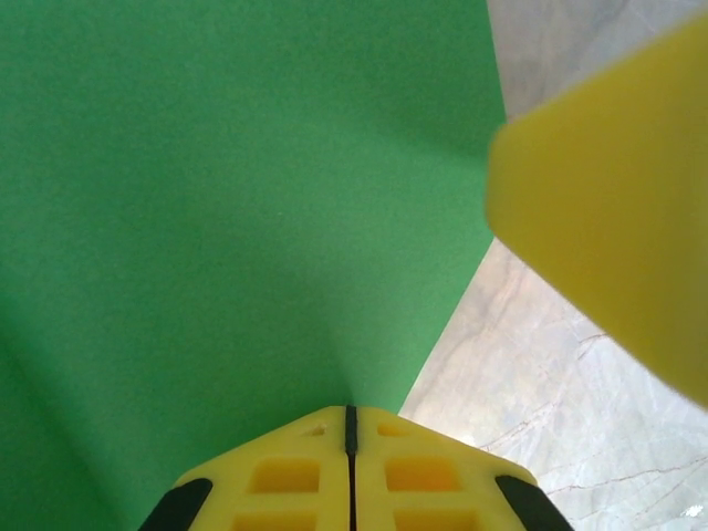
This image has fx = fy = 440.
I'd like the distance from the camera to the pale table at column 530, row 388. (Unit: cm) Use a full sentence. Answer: The distance from the camera to the pale table at column 530, row 388 is 11.6 cm.
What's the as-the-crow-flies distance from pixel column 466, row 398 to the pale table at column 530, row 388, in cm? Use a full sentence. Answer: The segment joining pixel column 466, row 398 and the pale table at column 530, row 388 has a length of 2.1 cm.
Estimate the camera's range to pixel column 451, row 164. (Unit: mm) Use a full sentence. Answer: Measured from the camera, pixel column 451, row 164 is 89 mm away.
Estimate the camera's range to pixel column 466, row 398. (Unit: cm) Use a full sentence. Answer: Looking through the camera, pixel column 466, row 398 is about 10.8 cm away.
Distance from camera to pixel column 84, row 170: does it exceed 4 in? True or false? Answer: False.
